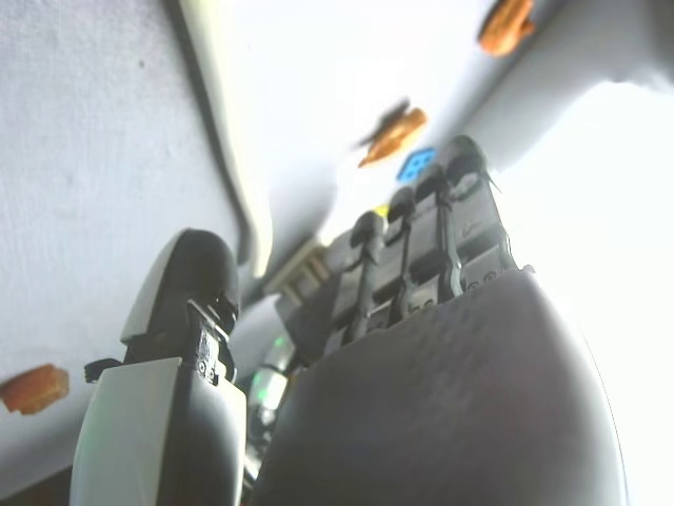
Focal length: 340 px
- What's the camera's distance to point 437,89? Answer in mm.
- 330 mm.
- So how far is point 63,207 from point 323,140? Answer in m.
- 0.183 m.
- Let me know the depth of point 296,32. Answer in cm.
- 19.5 cm.
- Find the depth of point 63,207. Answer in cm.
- 19.5 cm.
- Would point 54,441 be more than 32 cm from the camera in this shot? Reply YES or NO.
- YES.
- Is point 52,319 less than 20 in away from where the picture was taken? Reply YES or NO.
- YES.
